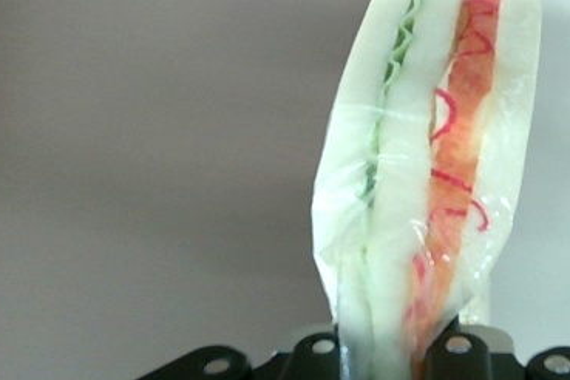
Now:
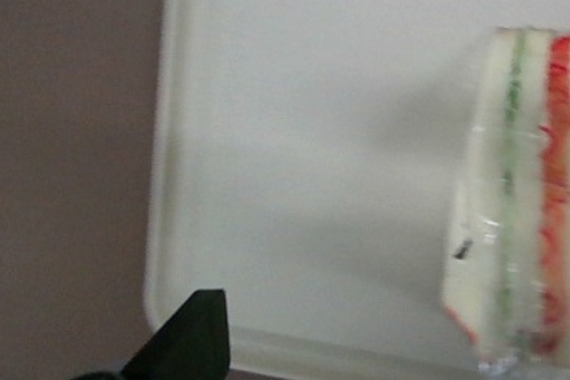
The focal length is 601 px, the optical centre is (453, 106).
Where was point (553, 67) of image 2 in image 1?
moved
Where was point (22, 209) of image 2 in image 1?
[237, 316]
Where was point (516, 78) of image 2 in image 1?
moved
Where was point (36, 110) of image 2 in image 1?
[243, 220]
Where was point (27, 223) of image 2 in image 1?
[243, 329]
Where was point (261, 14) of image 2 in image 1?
hidden
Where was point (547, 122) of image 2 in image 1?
moved
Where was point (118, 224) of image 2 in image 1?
hidden
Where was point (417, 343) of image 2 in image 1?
out of view
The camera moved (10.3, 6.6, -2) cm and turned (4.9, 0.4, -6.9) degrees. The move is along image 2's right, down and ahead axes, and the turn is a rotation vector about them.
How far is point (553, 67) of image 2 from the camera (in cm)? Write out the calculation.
In image 1: it moved, so can't triangulate
Depth ≈ 26.1 cm
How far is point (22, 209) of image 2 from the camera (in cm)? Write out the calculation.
In image 1: (237, 316)
Lens distortion: small
Corrected for the turn = (237, 316) rotated by (-4.9, -0.4, 6.9) degrees = (197, 347)
Parallax in x = 197 − 22 = 175 px
Pixels from centre = 197 − 453 = -256 px
Depth = (focal length × move right − pixels from centre × move ahead) ÷ parallax = (601 × 10.3 − (-256) × (-2)) ÷ 175 = (6190.3 − 512) ÷ 175 = 5678.3 ÷ 175 = 32.4 cm
